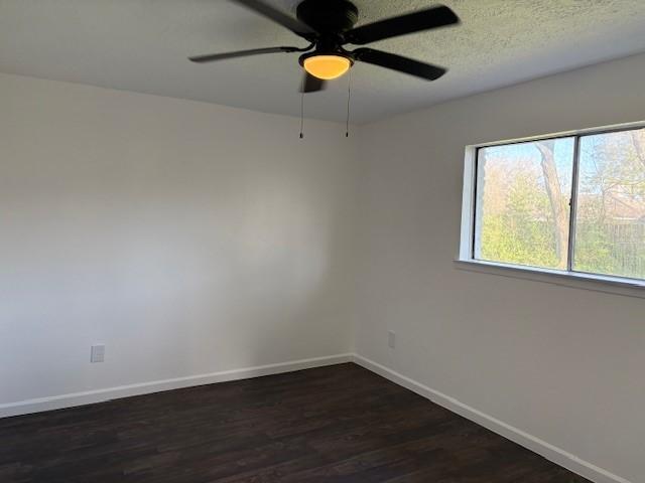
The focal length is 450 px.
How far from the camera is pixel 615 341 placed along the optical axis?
2.38 meters

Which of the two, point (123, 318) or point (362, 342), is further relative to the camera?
point (362, 342)

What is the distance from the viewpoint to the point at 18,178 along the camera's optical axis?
2982mm

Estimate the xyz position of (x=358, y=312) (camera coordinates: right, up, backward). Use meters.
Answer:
(0.35, -0.69, -4.34)

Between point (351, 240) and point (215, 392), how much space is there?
1.84 m

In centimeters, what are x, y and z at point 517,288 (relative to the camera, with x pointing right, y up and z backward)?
(125, -30, -287)

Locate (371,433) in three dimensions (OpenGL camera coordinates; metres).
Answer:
(0.32, -1.26, -2.94)

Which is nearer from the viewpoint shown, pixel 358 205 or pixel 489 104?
pixel 489 104

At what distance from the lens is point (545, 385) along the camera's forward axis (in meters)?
2.71

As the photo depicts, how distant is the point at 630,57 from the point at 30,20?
9.68 feet

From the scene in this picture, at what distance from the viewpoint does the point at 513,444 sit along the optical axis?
283 cm

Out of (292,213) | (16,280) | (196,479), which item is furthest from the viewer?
(292,213)

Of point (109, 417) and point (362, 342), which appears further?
point (362, 342)

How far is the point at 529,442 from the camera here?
277 cm

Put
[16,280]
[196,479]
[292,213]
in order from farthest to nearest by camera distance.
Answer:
1. [292,213]
2. [16,280]
3. [196,479]

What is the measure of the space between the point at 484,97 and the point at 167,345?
2981 mm

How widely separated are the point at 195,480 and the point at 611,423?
224 cm

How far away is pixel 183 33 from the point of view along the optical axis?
85.0 inches

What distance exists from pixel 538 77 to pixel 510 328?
5.16ft

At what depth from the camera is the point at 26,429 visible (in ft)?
9.30

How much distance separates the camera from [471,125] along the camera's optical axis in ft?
10.4

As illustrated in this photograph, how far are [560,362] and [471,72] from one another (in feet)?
5.86

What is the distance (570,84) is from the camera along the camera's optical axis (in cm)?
256
